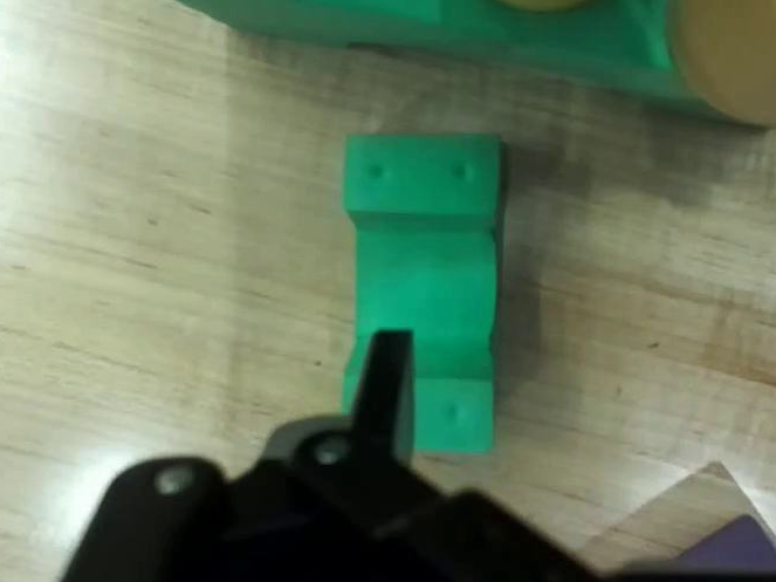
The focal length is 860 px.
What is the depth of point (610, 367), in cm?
24.4
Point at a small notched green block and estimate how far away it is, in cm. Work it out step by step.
Pixel: (421, 178)
Edge pixels: (420, 450), (423, 136)
Size in pixels = √((423 − 420)² + (450 − 136)²) = 314 px
Real size ≈ 7.5 cm
Depth = focal length × real size / size in pixels = 860 × 7.5 / 314 = 20.5 cm
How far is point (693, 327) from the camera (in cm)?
24.1
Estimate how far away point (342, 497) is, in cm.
10.4
